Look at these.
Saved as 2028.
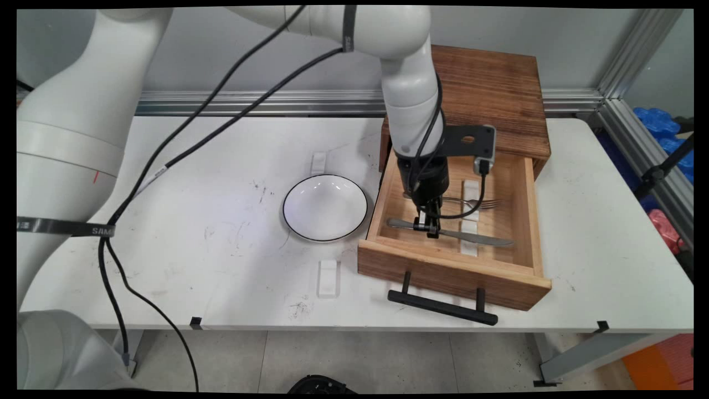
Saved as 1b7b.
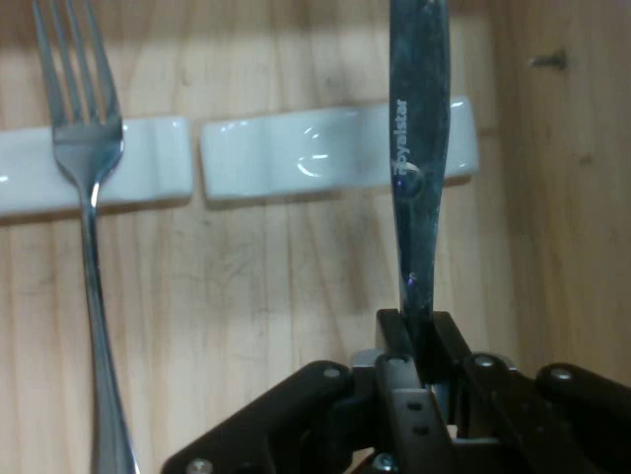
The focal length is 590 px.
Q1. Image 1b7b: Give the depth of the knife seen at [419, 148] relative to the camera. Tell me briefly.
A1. 16.2 centimetres or so.

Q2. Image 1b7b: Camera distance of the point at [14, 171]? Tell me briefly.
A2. Approximately 23.2 centimetres.

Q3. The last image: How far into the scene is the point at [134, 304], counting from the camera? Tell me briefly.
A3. The depth is 24.3 centimetres.

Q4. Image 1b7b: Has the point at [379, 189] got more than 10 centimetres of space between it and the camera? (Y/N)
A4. Y

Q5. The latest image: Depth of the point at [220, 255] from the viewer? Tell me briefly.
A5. 24.6 centimetres or so.

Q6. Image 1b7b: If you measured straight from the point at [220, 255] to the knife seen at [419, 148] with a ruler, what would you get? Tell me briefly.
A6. approx 11.2 centimetres

